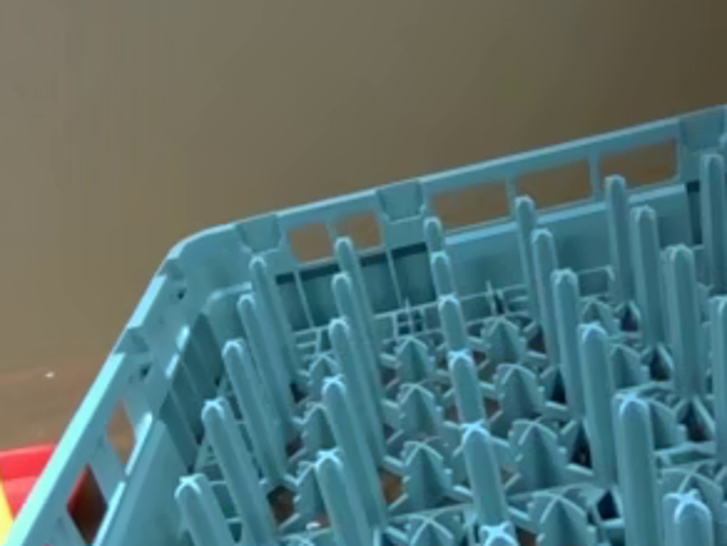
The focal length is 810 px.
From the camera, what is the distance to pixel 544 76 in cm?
57.0

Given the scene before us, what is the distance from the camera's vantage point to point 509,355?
45.6 centimetres

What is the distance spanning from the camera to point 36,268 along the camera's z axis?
0.618m

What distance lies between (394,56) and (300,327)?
0.200 metres

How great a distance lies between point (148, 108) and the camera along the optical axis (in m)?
0.574

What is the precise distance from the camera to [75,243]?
611 millimetres

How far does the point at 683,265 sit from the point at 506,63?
9.57 inches

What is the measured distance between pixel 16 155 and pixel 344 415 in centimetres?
38.5

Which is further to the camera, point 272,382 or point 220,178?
point 220,178

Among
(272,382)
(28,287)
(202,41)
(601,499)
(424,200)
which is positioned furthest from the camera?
(28,287)

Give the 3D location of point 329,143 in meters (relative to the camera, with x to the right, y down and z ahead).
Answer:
(-0.025, -0.092, 0.585)

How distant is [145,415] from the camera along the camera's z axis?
386 millimetres

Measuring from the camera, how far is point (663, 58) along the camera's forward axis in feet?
1.864

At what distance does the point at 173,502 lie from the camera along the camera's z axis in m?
0.380

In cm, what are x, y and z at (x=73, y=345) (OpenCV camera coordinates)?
(-23.4, 5.8, 64.3)

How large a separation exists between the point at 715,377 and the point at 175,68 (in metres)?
0.405

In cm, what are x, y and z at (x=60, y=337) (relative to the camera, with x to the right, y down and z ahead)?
(-24.4, 5.2, 64.1)

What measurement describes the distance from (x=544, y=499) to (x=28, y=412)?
1.348 ft

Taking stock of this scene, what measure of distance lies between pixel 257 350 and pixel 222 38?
23.7 centimetres

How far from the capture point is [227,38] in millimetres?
557

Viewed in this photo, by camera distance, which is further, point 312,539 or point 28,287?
point 28,287

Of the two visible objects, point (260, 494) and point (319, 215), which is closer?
point (260, 494)

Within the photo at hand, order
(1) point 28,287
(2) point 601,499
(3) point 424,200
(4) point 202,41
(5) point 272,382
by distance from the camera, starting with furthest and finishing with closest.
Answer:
1. (1) point 28,287
2. (4) point 202,41
3. (3) point 424,200
4. (5) point 272,382
5. (2) point 601,499
